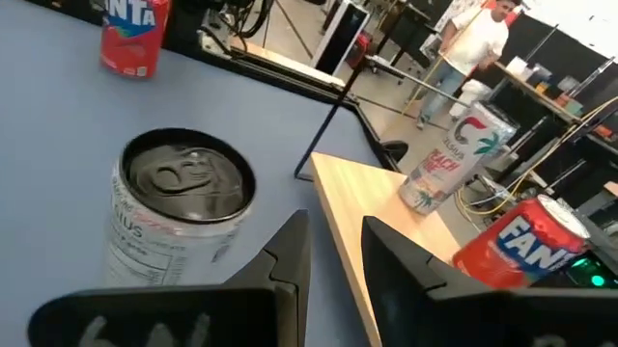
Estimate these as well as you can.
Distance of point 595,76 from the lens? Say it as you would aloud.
Three thousand two hundred ninety-four millimetres.
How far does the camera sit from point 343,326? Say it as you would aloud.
Three hundred two millimetres.
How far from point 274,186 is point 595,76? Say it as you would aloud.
Four thousand three hundred thirty-six millimetres.
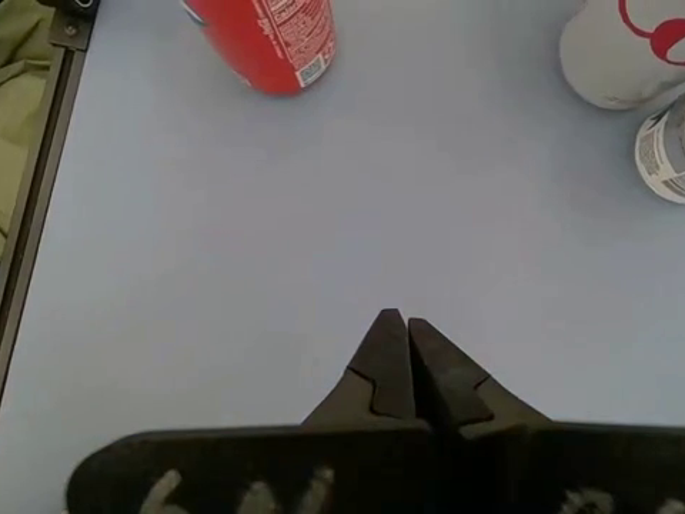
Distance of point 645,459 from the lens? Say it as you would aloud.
Thirty-six millimetres.
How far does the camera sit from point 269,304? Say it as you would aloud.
Two hundred sixty-seven millimetres.
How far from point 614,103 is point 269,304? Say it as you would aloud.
Two hundred twenty-four millimetres.
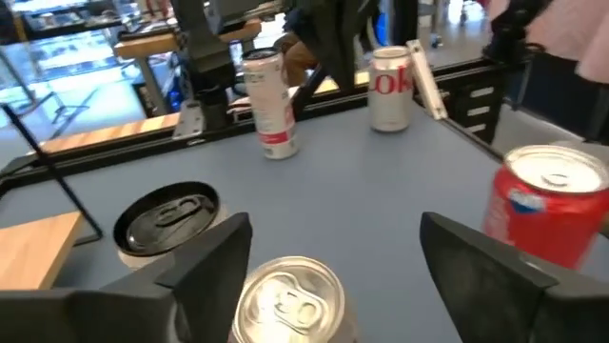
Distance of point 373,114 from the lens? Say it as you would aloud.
Five hundred fourteen millimetres.
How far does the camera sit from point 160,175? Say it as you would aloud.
Five hundred millimetres.
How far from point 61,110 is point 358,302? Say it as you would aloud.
Three thousand nine hundred twenty-seven millimetres.
